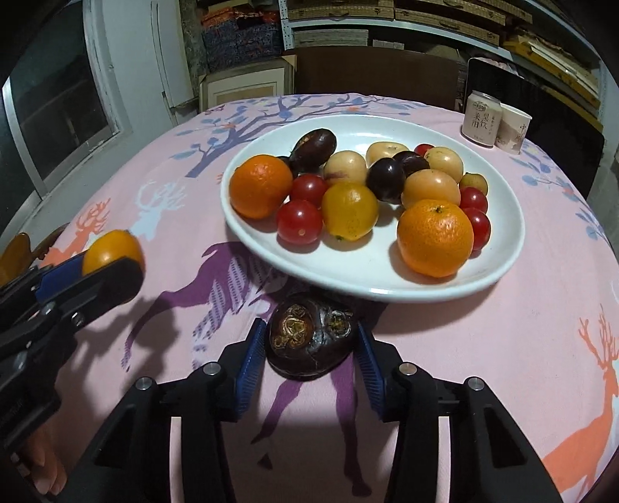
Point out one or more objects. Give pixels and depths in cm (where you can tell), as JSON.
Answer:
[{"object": "plate", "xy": [371, 279], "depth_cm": 13.8}, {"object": "dark brown water chestnut", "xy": [310, 339]}]

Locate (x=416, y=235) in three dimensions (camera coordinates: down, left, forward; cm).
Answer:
(-1.5, -5.5, 11.6)

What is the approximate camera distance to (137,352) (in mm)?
121

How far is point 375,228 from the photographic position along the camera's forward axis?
164mm

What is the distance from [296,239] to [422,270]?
75mm

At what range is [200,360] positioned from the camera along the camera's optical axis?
12.1 cm

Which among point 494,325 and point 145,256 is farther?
point 145,256

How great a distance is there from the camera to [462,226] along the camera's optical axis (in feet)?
0.354

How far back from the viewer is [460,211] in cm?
11.2

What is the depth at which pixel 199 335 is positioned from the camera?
0.132m

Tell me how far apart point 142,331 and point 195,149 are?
290 mm

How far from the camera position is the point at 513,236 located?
12.2 centimetres

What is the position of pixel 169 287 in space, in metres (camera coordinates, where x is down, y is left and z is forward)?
(0.018, 0.106, 0.155)

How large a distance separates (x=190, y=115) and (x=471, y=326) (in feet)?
5.622

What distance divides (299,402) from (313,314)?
0.153ft

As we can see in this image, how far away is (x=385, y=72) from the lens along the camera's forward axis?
0.846 metres

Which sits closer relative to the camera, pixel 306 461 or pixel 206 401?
pixel 206 401

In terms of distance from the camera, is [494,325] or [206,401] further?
[494,325]
